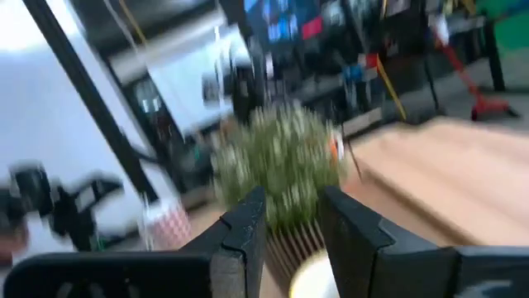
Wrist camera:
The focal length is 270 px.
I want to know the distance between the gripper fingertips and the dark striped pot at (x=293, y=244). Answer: roughly 198 millimeters
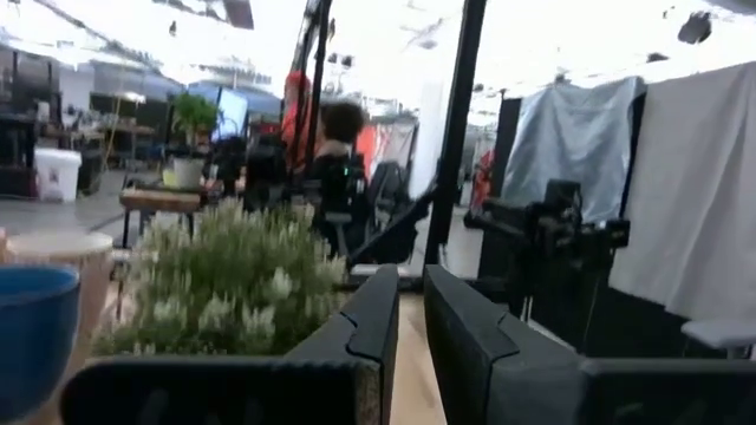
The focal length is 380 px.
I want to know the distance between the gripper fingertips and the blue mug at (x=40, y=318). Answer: roughly 326 millimeters
